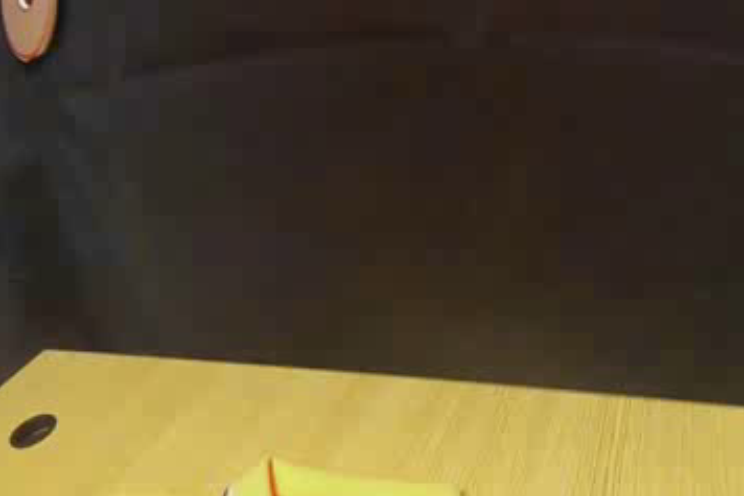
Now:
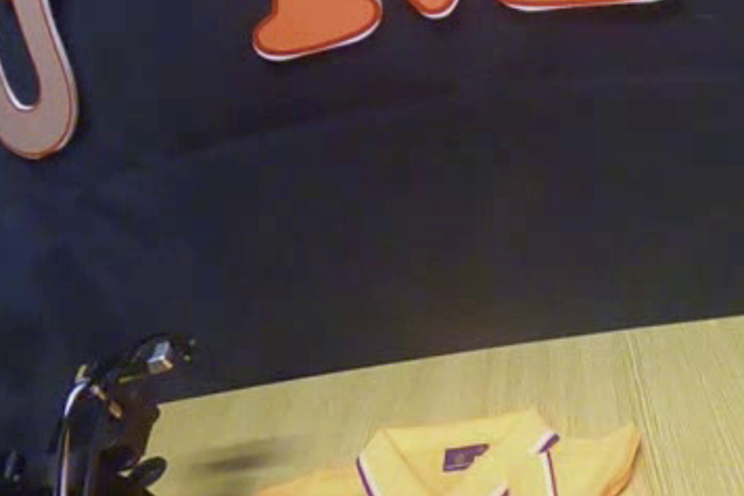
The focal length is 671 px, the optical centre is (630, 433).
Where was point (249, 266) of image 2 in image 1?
[194, 222]
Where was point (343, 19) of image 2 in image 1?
out of view
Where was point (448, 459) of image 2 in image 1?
out of view
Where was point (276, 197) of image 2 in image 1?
[230, 144]
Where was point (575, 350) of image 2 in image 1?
[550, 405]
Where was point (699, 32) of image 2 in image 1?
out of view
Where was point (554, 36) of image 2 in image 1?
out of view
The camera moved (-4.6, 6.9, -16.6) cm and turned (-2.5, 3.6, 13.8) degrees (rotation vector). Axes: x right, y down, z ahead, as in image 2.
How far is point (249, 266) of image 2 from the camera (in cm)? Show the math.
Same point in image 1: (194, 222)
Lens distortion: too large to triangulate
Depth by eye ≈ 58.7 cm
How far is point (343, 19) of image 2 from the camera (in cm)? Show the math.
Same point in image 1: out of view, so can't triangulate
Depth by eye ≈ 40.5 cm
